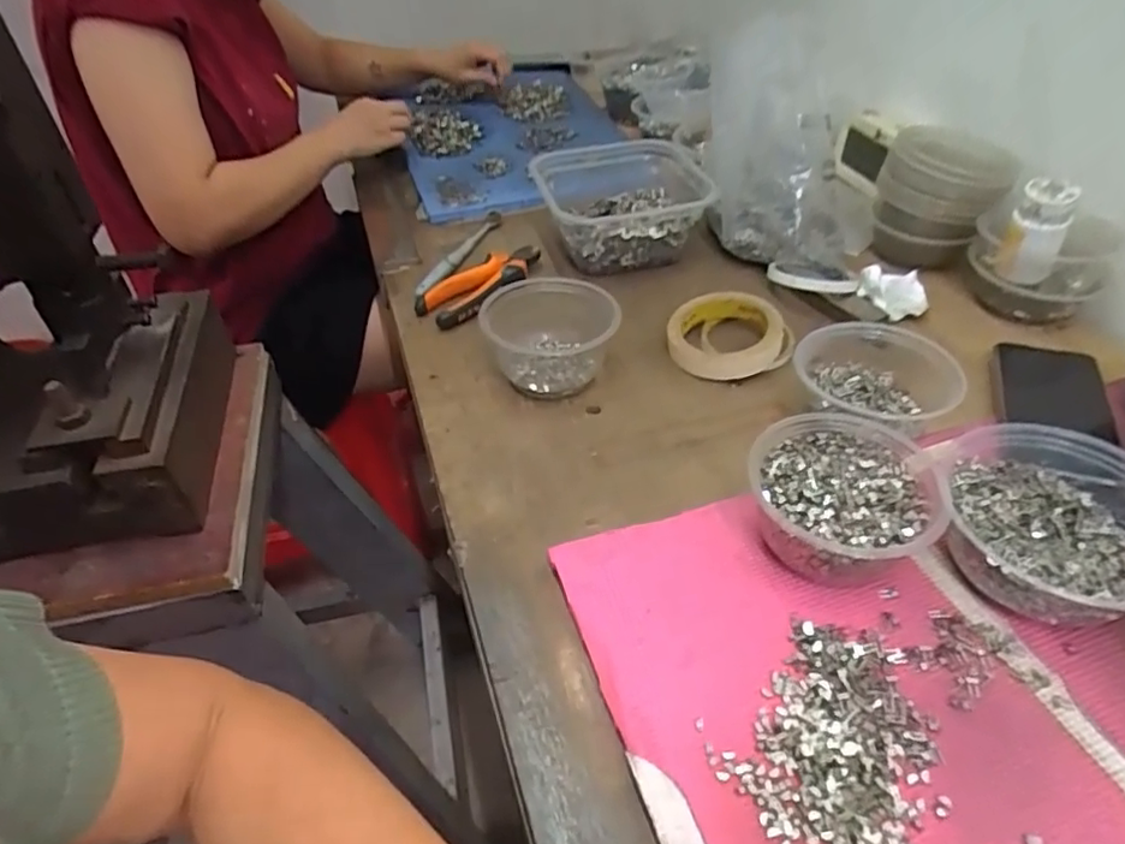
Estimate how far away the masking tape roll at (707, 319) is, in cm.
63.6
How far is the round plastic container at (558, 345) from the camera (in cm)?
61.6
